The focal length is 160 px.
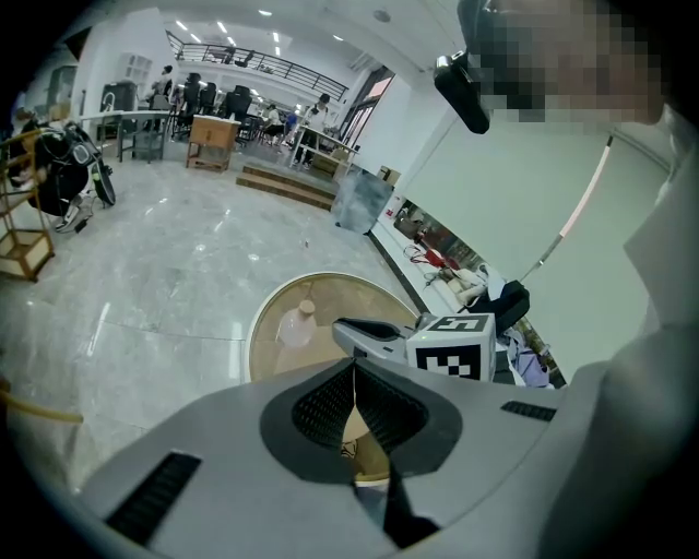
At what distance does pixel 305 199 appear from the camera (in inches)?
87.52

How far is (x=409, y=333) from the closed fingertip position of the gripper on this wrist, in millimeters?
119

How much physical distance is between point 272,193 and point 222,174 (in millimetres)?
875

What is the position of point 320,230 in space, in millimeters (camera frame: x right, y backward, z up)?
(-335, -1814, 533)

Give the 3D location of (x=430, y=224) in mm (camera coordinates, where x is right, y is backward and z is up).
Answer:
(974, -1828, 648)

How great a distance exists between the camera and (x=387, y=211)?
2155 mm

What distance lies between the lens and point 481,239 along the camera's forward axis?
1284mm

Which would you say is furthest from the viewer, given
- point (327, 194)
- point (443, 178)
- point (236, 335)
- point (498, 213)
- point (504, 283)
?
point (327, 194)

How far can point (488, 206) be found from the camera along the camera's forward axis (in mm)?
1214

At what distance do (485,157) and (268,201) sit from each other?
2462 mm

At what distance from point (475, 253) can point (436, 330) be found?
1740mm

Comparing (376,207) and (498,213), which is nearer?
(498,213)

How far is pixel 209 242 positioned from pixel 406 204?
7.298 feet

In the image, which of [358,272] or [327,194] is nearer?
[358,272]

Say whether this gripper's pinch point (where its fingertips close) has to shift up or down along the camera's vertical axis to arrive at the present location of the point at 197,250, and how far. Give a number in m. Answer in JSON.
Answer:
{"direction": "up", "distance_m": 0.229}

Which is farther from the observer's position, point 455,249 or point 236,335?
point 455,249

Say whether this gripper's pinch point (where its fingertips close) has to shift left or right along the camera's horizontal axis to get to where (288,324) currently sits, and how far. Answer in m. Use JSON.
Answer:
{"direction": "left", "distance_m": 0.132}

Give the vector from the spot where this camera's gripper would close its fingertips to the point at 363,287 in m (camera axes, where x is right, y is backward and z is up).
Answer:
(0.043, -0.533, 0.015)

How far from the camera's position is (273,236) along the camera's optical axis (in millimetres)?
1325

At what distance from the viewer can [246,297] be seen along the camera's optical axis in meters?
0.812

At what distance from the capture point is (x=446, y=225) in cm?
157.9

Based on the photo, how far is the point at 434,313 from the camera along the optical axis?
54.78 inches

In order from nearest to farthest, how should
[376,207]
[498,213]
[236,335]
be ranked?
[236,335] < [498,213] < [376,207]

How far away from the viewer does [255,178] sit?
1.893 metres

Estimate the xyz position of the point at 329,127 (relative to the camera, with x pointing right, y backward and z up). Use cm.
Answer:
(-77.1, -482.6, 558.7)

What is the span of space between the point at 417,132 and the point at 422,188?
857 mm

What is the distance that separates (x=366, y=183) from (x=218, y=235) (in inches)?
65.17
